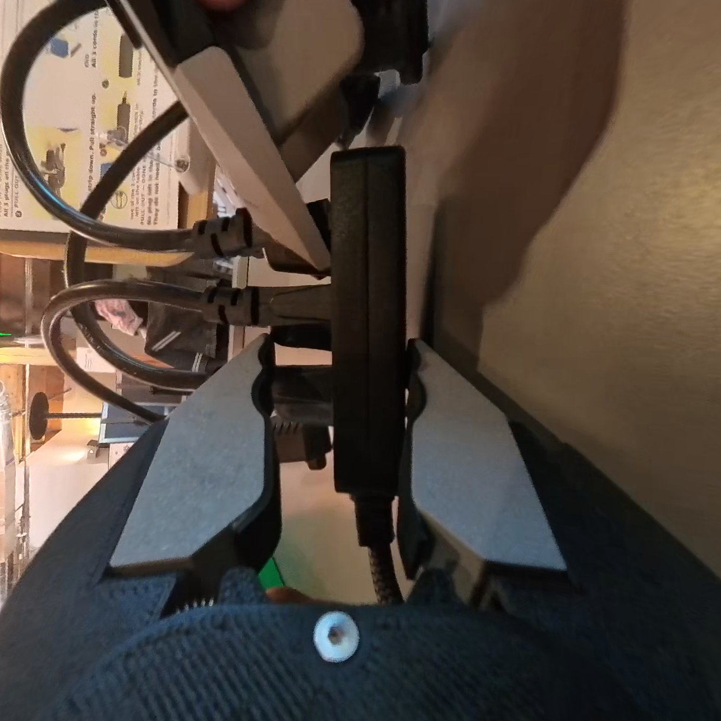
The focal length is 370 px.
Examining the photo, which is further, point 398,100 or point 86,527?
point 398,100

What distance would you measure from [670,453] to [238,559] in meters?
0.086

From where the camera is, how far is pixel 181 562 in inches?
2.34

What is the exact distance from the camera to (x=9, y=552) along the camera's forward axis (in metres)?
4.236

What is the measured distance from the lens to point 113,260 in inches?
13.12

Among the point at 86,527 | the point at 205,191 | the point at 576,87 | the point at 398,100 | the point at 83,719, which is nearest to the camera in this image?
the point at 83,719

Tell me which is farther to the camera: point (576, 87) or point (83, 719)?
point (576, 87)

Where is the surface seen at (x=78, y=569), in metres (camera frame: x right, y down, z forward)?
(-0.046, 0.034, 0.057)

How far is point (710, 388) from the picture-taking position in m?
0.072

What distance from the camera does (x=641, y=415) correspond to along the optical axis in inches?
3.23

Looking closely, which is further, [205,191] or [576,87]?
[205,191]

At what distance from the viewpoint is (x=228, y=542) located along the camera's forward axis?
6.4 centimetres

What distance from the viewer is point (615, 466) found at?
0.086m

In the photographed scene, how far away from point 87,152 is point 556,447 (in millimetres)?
429

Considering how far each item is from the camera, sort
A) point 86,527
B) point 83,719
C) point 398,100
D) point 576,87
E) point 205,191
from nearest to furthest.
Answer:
point 83,719, point 86,527, point 576,87, point 398,100, point 205,191

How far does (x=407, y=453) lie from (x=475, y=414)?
2.3 centimetres

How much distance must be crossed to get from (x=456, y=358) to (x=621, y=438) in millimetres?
58

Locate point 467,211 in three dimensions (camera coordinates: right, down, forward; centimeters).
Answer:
(3.7, -5.1, 13.5)

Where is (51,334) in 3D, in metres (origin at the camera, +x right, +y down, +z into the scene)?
(-0.140, -0.011, 0.163)

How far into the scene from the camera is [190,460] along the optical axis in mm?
79

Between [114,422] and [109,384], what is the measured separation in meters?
2.707

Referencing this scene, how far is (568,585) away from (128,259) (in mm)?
384

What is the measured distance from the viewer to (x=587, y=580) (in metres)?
0.060
